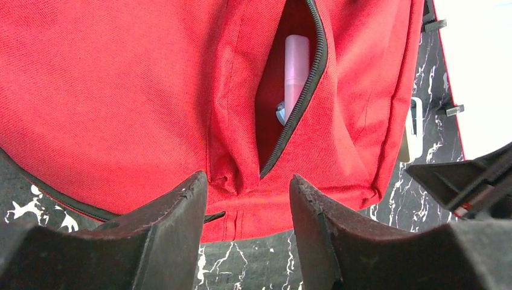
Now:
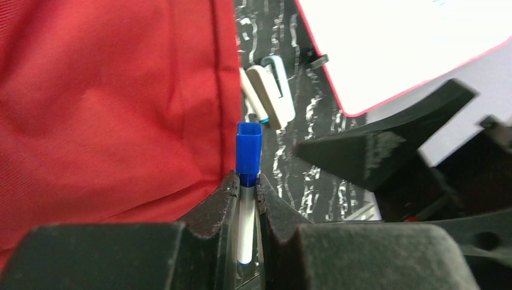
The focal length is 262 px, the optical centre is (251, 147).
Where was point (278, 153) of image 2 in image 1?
[396, 184]
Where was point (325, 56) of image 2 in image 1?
[461, 106]
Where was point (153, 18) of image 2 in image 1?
[379, 55]
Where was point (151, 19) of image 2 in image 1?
[378, 55]
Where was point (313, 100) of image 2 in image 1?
[434, 145]
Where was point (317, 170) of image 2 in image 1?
[426, 213]
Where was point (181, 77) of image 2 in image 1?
[370, 99]
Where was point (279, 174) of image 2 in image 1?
[393, 205]
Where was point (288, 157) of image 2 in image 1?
[403, 191]
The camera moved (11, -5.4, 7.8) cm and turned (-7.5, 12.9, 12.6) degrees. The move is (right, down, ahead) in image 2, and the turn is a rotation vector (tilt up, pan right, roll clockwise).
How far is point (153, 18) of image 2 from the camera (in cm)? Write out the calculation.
In image 1: (379, 55)
Lens distortion: small
With the camera's turn undone = (379, 55) rotated by (7.5, -12.9, -12.6) degrees = (292, 3)
Parallax in x = 292 - 153 = 139 px
Pixels from centre = 292 - 251 = 41 px
Depth = (focal length × move right - pixels from centre × move ahead) / parallax = (262 × 11 - 41 × 7.8) / 139 = (2882 - 319.8) / 139 = 2562.2 / 139 = 18.4 cm
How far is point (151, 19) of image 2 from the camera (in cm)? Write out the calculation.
In image 1: (378, 55)
Lens distortion: small
With the camera's turn undone = (378, 55) rotated by (7.5, -12.9, -12.6) degrees = (291, 3)
Parallax in x = 291 - 151 = 140 px
Pixels from centre = 291 - 251 = 40 px
Depth = (focal length × move right - pixels from centre × move ahead) / parallax = (262 × 11 - 40 × 7.8) / 140 = (2882 - 312) / 140 = 2570 / 140 = 18.4 cm
